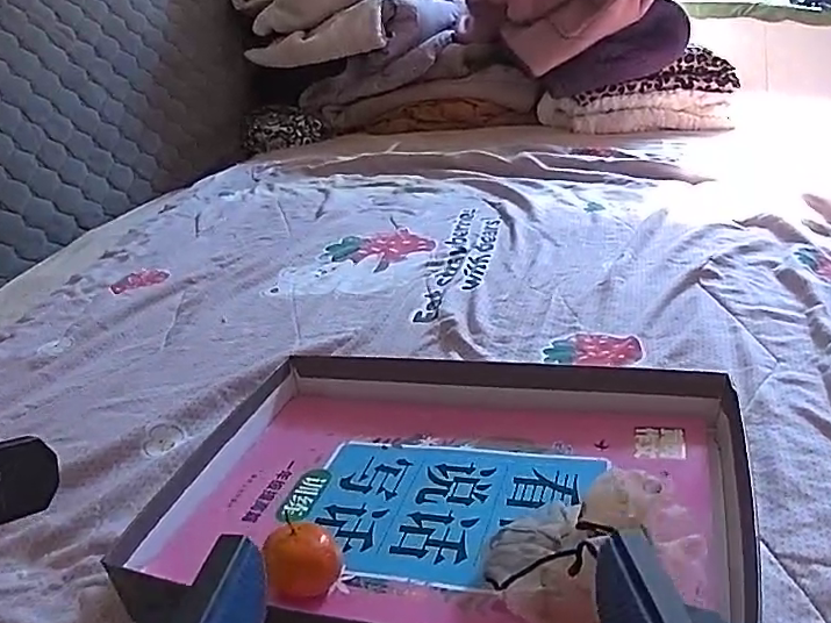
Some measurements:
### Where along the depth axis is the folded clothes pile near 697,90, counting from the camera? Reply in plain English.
120.0cm from the camera.

